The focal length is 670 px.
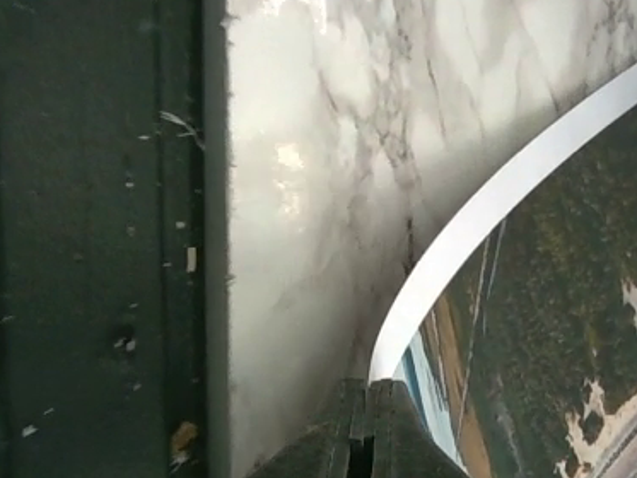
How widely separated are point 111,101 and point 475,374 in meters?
0.146

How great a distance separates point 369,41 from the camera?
0.226 metres

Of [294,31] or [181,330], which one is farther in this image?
[294,31]

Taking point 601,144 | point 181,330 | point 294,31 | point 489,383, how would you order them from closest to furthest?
point 181,330
point 294,31
point 489,383
point 601,144

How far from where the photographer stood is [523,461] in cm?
24.5

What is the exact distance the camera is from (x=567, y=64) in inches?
10.99

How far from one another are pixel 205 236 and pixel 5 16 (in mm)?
70

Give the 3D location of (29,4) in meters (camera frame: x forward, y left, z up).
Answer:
(0.174, 0.068, 0.055)

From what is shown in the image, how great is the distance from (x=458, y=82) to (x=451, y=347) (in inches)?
3.77

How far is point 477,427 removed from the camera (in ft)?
0.763

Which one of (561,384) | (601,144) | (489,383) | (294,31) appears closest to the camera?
(294,31)

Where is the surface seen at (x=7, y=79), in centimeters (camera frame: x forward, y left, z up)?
(17.0, 7.2, 3.7)

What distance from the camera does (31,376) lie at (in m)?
0.170

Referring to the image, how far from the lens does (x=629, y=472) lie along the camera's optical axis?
0.950 feet

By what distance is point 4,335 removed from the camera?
167 mm

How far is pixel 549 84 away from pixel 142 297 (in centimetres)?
18.4

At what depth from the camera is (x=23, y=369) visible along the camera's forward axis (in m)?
0.169

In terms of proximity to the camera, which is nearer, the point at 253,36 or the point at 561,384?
the point at 253,36

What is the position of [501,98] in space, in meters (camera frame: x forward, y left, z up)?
(0.257, -0.070, 0.054)

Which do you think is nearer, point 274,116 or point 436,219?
point 274,116

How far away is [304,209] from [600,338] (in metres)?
0.150

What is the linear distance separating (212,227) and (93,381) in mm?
52

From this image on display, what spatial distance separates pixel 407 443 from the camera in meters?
0.099
